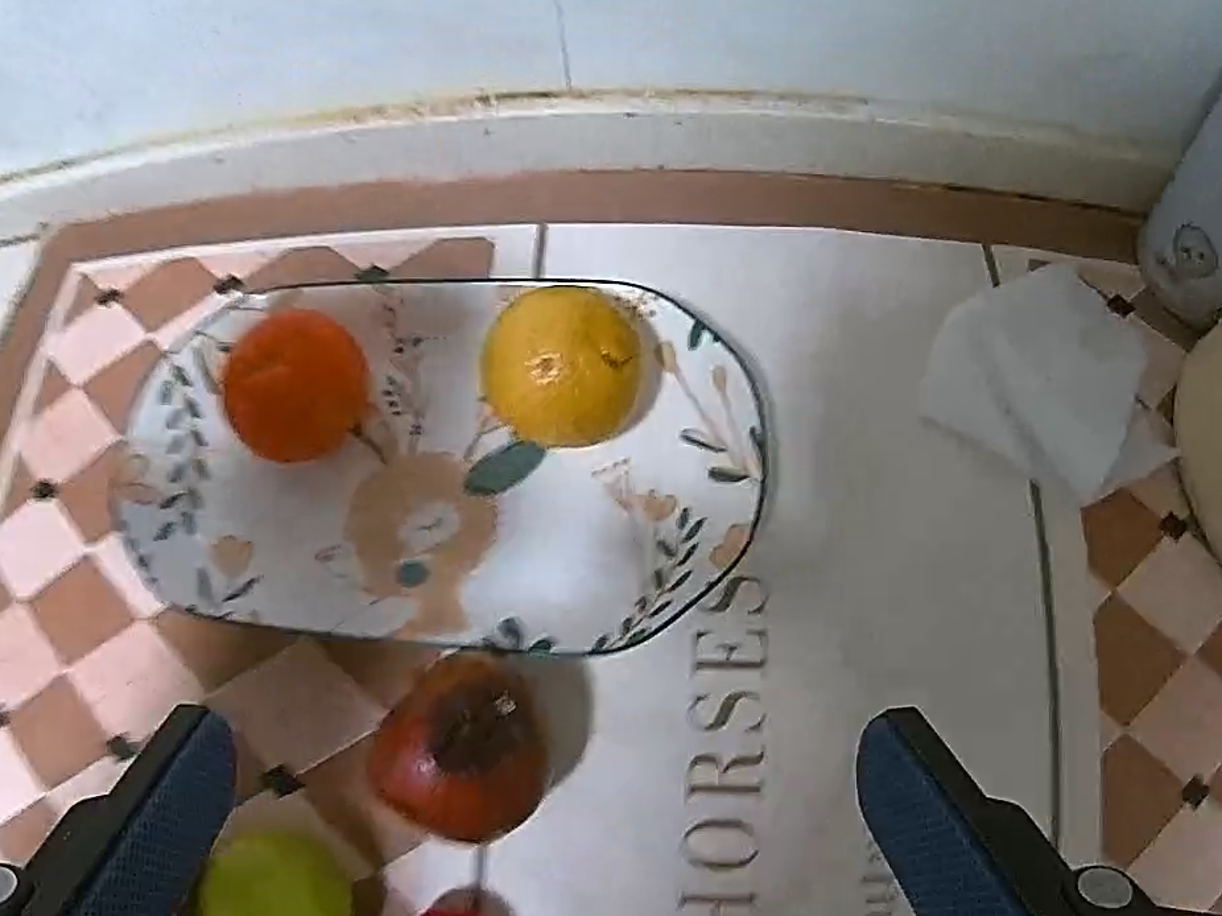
the yellow citrus seen at 560,350 est. width	2.3 inches
camera range to the orange seen at 296,374	12.3 inches
depth to the yellow citrus seen at 560,350	11.3 inches
